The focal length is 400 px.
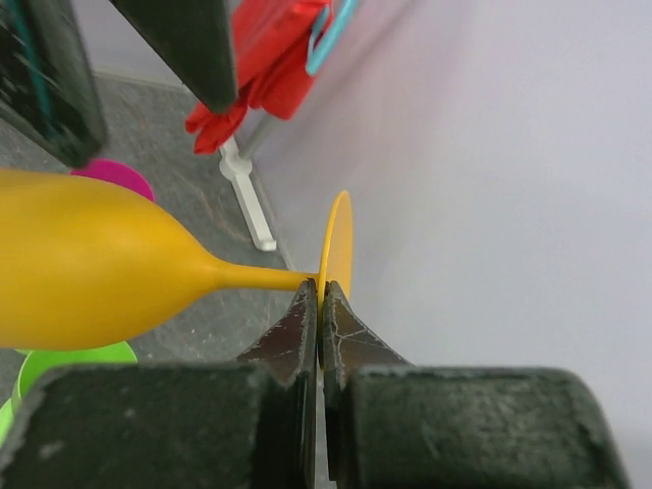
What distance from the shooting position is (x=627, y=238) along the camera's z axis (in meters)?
0.431

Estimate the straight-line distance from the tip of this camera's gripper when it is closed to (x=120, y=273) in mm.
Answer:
77

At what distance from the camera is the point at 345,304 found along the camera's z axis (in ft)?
0.381

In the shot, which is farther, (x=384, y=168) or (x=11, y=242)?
(x=384, y=168)

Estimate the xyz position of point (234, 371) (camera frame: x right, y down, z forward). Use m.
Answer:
(-0.008, 0.011, 0.034)

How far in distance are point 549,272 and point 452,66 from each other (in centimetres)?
29.4

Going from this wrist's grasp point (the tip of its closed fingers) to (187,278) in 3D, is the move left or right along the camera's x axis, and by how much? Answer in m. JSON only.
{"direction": "left", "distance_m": 0.055}

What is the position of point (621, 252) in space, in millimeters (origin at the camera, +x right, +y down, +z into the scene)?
(327, 7, 435)

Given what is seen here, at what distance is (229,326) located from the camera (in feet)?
1.983

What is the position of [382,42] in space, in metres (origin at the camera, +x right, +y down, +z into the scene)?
(0.084, -0.303, 0.588)

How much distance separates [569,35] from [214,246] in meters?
0.560

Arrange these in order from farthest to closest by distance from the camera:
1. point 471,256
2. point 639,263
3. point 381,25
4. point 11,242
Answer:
point 381,25 → point 471,256 → point 639,263 → point 11,242

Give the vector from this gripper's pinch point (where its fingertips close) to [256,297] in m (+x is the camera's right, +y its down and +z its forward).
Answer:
(-0.114, 0.070, 0.512)

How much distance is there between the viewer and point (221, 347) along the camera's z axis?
57.9 cm

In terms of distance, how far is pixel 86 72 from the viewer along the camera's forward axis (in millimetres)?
91

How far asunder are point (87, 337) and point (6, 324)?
2.7 centimetres

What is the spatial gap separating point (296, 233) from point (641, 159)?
0.503m

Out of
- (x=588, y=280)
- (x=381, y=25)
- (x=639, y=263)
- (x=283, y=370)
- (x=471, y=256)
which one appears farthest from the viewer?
(x=381, y=25)

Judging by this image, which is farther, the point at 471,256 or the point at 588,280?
the point at 471,256

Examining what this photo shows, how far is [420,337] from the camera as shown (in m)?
0.598

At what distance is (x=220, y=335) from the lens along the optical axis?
0.587 meters

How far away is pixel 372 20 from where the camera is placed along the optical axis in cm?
59.5

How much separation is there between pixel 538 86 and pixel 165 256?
48.4cm

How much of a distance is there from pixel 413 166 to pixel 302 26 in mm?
263

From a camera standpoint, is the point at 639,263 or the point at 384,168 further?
the point at 384,168

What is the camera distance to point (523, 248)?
1.623 feet

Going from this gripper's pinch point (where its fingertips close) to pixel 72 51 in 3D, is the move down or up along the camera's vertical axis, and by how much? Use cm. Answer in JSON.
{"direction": "up", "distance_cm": 6.0}
